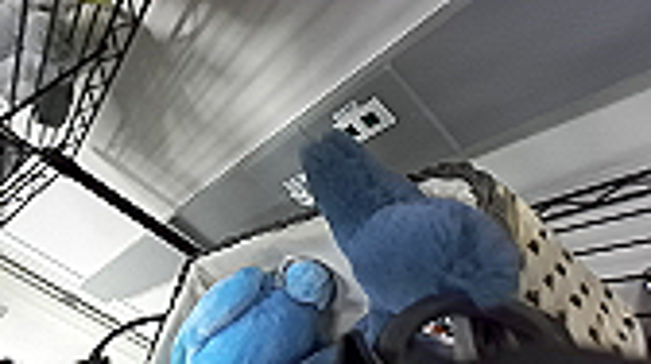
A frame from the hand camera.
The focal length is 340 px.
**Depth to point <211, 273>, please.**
41.0 cm

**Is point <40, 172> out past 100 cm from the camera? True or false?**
False

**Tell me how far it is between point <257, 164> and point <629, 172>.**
41.8 cm

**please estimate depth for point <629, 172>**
35.6 cm

